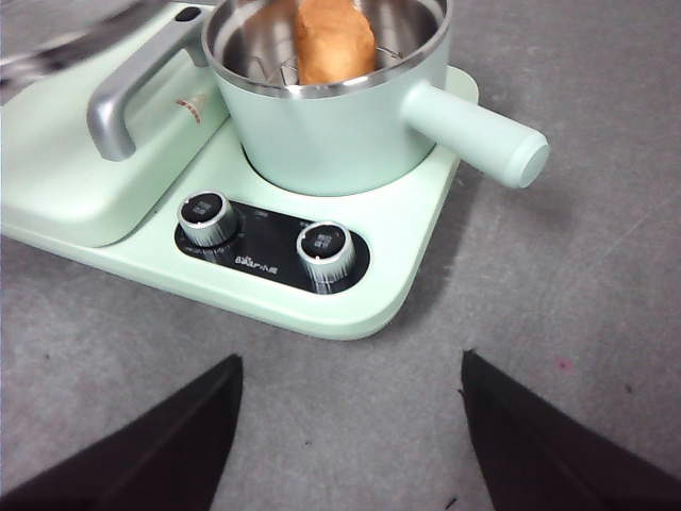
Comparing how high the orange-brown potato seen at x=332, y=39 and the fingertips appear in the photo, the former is higher.
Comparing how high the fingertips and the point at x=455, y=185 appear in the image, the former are lower.
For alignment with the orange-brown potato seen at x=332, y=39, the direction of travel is left.
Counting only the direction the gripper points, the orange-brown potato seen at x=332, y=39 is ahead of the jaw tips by 22 centimeters.
